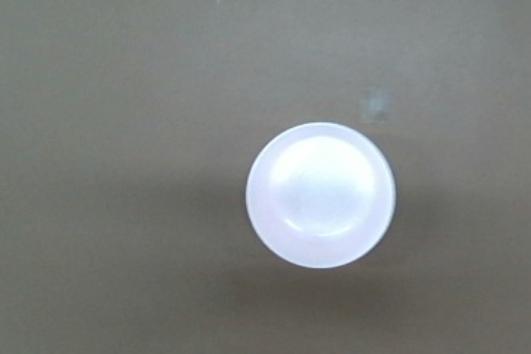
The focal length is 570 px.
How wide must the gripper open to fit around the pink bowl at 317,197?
Around 12.7 cm.
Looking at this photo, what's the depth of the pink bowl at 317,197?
Around 50.2 cm.
